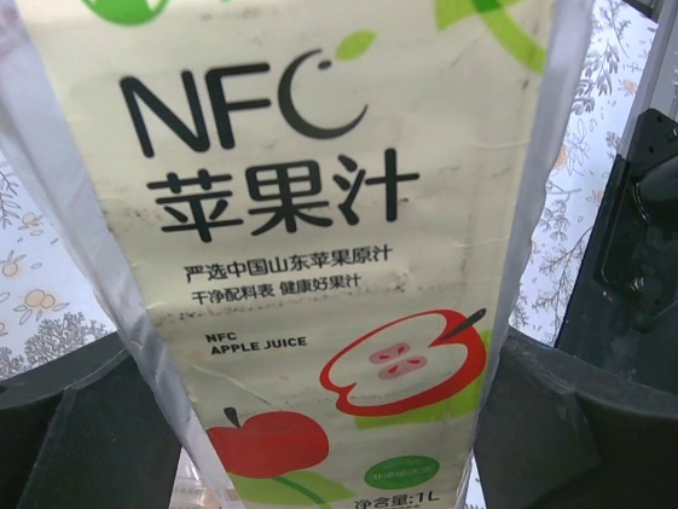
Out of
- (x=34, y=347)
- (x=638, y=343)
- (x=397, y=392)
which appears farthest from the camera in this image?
(x=638, y=343)

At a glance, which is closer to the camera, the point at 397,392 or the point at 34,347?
the point at 397,392

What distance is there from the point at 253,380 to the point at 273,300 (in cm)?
1.8

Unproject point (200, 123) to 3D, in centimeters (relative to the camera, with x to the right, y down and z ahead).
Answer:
(-1.5, -1.4, 5.1)

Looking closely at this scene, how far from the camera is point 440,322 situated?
7.3 cm

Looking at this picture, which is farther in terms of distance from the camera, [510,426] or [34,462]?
[510,426]

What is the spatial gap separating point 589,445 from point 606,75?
19.57 inches

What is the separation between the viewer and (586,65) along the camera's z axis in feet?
1.51

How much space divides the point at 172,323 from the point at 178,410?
27 millimetres

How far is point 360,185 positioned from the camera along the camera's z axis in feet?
0.19

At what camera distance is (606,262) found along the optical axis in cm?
39.0

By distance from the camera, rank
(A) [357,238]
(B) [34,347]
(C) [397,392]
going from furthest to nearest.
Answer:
(B) [34,347]
(C) [397,392]
(A) [357,238]

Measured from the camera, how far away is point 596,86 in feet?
1.49

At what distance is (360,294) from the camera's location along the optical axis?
0.07 meters

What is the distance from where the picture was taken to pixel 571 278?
0.38 meters

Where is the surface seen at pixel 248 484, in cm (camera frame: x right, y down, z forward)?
(-2.0, 5.1, 10.5)

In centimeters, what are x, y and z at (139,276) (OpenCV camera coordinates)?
(-2.6, 0.3, 6.2)

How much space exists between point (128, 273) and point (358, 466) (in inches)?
2.60

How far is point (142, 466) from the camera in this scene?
0.10 m

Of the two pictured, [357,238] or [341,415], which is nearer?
[357,238]

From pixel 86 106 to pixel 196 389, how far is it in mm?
49

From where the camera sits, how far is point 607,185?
421 mm

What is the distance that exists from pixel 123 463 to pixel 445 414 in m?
0.06
